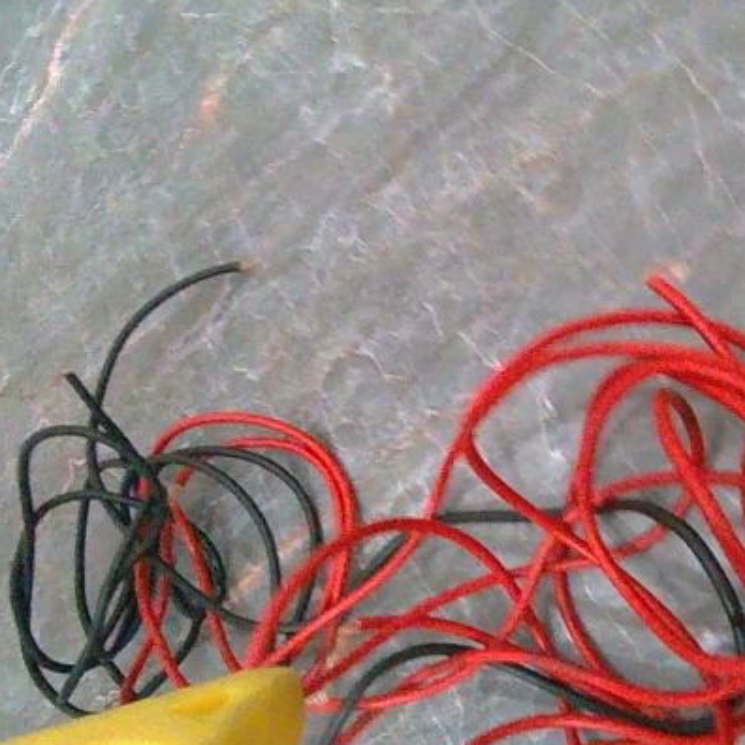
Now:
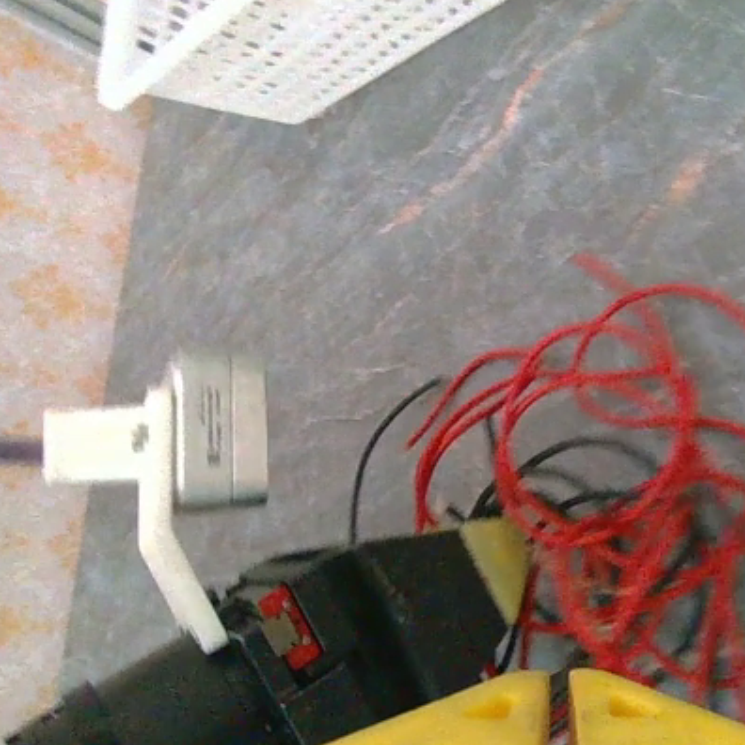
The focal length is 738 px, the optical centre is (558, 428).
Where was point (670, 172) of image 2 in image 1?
[198, 92]
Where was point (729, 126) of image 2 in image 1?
[239, 37]
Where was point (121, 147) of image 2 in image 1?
out of view
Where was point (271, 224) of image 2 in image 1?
out of view
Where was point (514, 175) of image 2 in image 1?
[64, 131]
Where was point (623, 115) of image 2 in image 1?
[152, 48]
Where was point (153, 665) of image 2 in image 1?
moved
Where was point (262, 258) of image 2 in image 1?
out of view
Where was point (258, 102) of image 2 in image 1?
out of view
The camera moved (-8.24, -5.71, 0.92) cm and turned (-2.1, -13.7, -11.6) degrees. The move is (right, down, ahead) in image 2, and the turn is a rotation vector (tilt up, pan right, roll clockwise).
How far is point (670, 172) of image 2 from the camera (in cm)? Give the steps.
Match in image 1: (198, 92)
Lens distortion: small
With the camera's turn undone = (198, 92) rotated by (2.1, 13.7, 11.6) degrees = (463, 39)
Disparity in x = 463 − 670 = -207 px
Pixels from centre = 463 − 558 = -95 px
Depth = (focal length × move right − pixels from centre × move ahead) ÷ disparity = (738 × (-8.24) − (-95) × 0.92) ÷ (-207) = (-6081.12 − (-87.4)) ÷ (-207) = -5993.72 ÷ (-207) = 29.0 cm
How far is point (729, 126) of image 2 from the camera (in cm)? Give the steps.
Match in image 1: (239, 37)
Lens distortion: small
With the camera's turn undone = (239, 37) rotated by (2.1, 13.7, 11.6) degrees = (509, -11)
Disparity in x = 509 − 729 = -220 px
Pixels from centre = 509 − 558 = -49 px
Depth = (focal length × move right − pixels from centre × move ahead) ÷ disparity = (738 × (-8.24) − (-49) × 0.92) ÷ (-220) = (-6081.12 − (-45.08)) ÷ (-220) = -6036.04 ÷ (-220) = 27.4 cm
